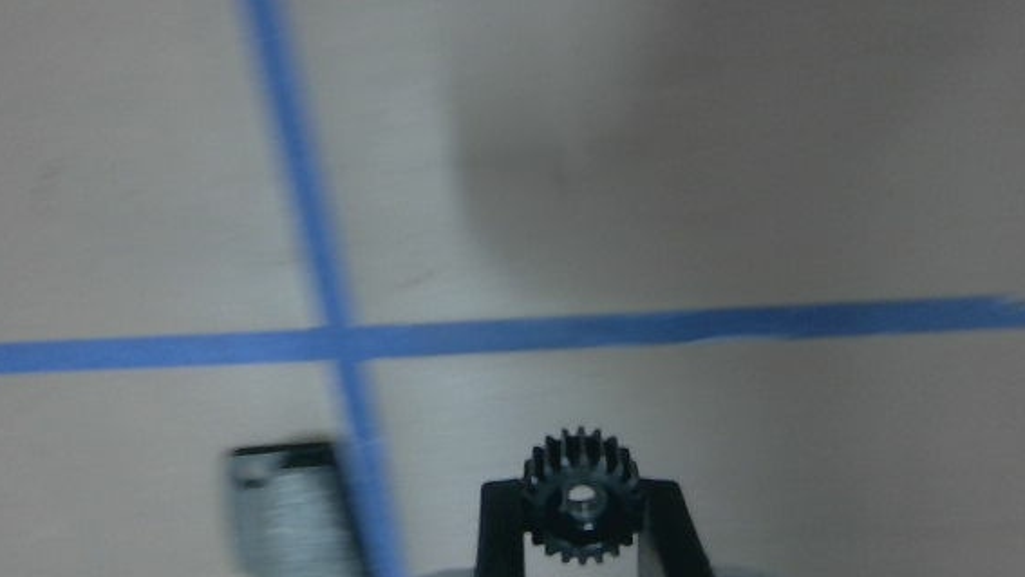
Q: open gripper how much for the small black toothed bearing gear?
A: 20 mm
Q: Guess how far the small black toothed bearing gear is from the lens.
A: 147 mm
